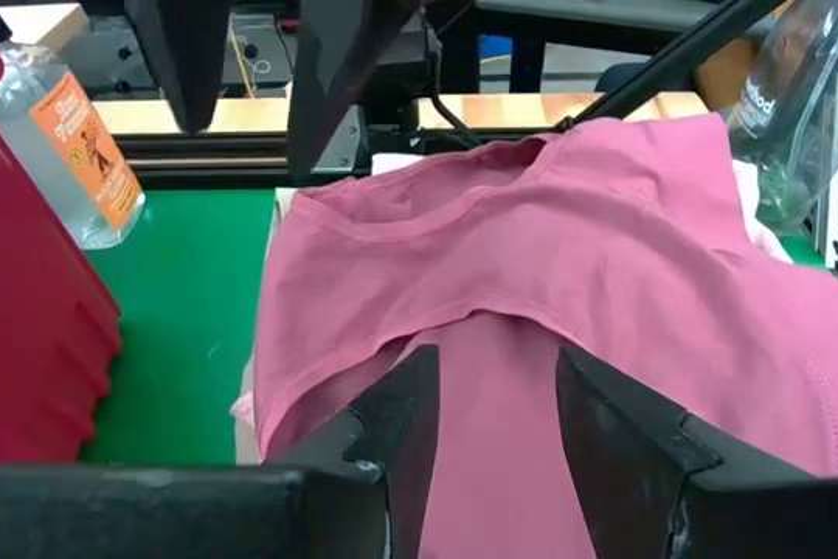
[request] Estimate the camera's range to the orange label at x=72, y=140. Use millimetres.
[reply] 383 millimetres
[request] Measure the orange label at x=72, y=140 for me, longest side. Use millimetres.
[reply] 110 millimetres
